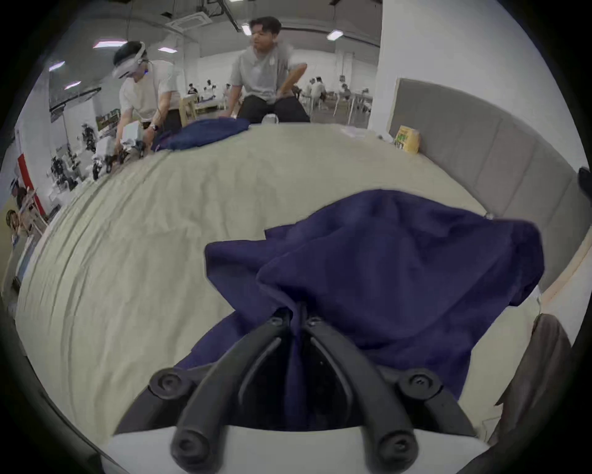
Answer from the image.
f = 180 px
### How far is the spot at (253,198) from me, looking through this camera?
28.1 centimeters

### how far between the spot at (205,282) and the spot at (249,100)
131.5 centimeters

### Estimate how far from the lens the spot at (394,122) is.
76.0 centimeters

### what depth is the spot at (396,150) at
59.7 centimeters

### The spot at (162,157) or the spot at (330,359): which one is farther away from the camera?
The spot at (162,157)

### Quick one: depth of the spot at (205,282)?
17.4 centimeters

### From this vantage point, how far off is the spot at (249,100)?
96.8 centimeters

